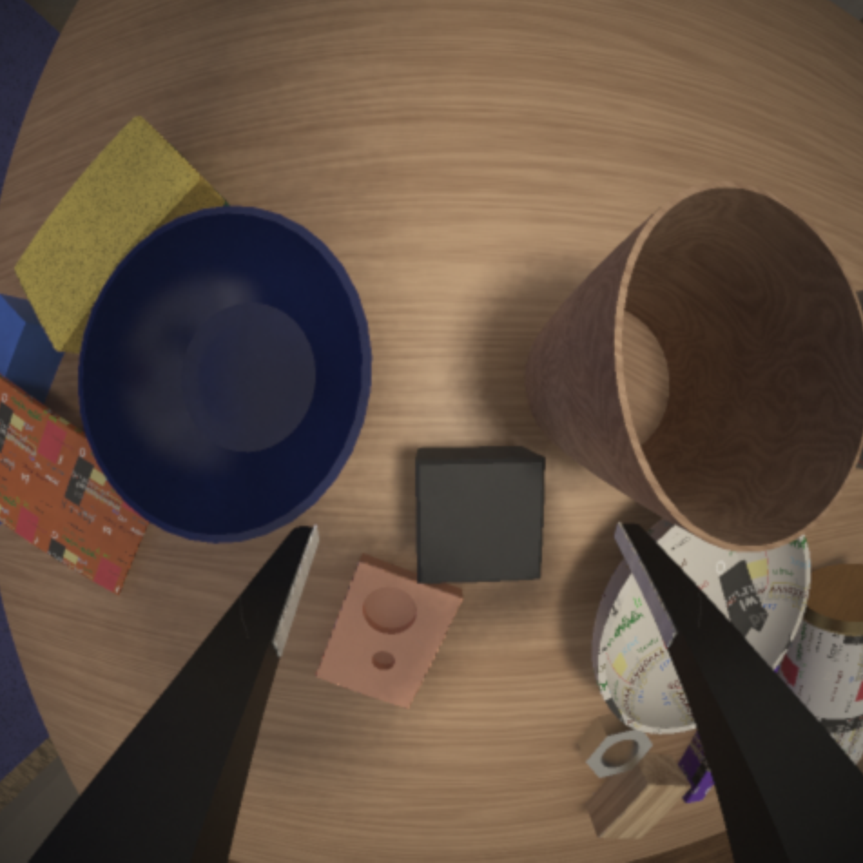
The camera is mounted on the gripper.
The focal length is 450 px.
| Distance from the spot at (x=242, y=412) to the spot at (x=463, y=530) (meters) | 0.101 |
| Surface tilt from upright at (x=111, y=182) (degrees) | 90 |
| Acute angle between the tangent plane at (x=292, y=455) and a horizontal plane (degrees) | 45 |
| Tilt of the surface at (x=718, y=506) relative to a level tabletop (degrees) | 88 |
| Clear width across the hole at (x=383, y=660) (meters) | 0.010 |
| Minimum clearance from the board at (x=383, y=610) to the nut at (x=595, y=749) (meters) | 0.095 |
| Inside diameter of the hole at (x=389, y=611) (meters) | 0.022 |
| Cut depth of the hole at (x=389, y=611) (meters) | 0.006 |
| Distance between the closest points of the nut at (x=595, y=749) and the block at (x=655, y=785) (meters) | 0.006 |
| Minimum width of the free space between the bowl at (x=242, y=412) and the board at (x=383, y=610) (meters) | 0.038 |
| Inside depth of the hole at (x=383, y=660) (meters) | 0.005 |
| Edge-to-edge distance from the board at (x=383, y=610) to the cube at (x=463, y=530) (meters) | 0.012 |
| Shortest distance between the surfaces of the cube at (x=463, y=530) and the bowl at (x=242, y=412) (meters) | 0.019 |
